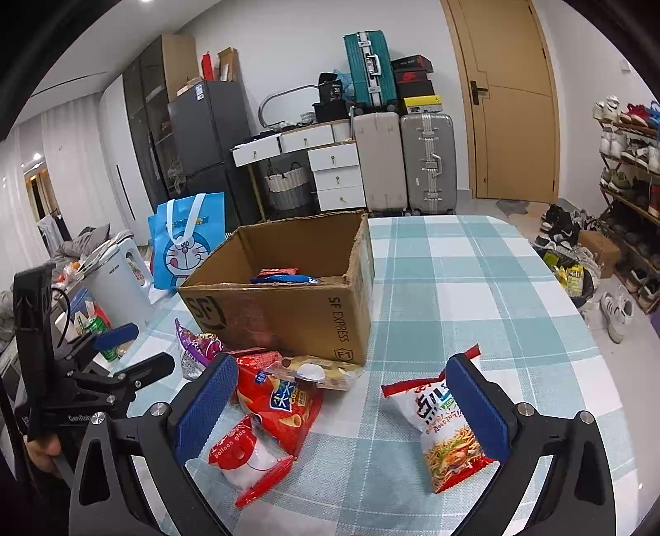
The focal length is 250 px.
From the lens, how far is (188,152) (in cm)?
207.1

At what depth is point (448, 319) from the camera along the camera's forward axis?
0.29 meters

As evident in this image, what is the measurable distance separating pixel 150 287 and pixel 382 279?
725 millimetres

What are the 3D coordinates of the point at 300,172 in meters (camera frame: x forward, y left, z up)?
(2.084, 0.369, 1.012)

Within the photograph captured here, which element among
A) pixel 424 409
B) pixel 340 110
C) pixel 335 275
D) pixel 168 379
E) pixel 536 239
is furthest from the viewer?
pixel 340 110

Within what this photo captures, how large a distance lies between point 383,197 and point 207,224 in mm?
1566

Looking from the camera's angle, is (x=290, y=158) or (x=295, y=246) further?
(x=290, y=158)

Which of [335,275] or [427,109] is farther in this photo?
[427,109]

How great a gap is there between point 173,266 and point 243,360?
0.58 m

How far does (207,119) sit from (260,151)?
0.81m

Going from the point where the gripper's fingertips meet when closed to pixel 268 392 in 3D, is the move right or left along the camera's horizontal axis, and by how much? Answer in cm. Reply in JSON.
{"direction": "left", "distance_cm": 6.1}

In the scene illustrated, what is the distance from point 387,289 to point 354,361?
0.15 m

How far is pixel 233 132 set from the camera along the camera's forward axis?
223.7 centimetres

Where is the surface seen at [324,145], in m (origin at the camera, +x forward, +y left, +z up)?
(1.787, 0.135, 1.110)

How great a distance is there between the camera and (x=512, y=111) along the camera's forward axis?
165.6 cm

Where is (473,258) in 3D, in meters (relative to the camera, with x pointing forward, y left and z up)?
(0.396, -0.228, 0.046)

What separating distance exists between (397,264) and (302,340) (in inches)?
9.23

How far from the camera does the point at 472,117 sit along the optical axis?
73.25 inches

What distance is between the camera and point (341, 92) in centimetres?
174.7

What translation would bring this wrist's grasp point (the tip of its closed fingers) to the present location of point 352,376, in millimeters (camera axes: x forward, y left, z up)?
(73, -8, -39)

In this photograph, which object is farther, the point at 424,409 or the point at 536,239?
the point at 536,239

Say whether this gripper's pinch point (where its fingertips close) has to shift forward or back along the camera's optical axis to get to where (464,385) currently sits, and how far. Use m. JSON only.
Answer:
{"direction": "back", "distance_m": 0.041}

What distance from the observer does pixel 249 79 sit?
2.06 metres

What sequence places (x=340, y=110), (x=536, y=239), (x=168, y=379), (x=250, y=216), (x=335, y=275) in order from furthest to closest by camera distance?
(x=250, y=216)
(x=340, y=110)
(x=536, y=239)
(x=335, y=275)
(x=168, y=379)

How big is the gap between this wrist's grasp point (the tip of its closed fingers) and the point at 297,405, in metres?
0.10

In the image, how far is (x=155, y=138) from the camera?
1928 millimetres

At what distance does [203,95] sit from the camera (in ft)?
5.58
